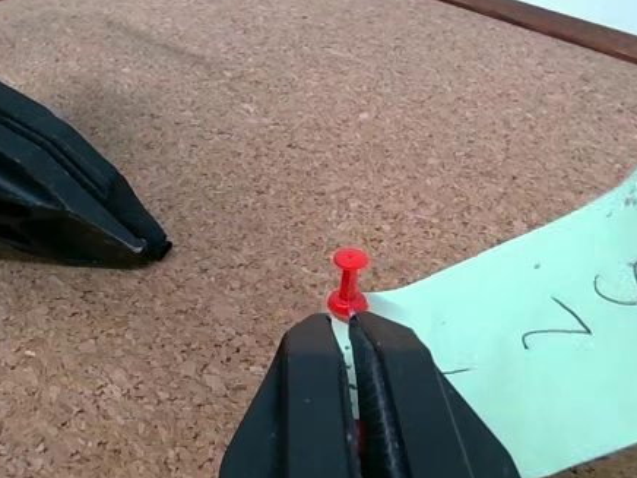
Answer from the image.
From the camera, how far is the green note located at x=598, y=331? 9.3 cm
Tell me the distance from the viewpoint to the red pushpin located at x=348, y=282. 11.4 cm
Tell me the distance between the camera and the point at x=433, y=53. 21.5 cm
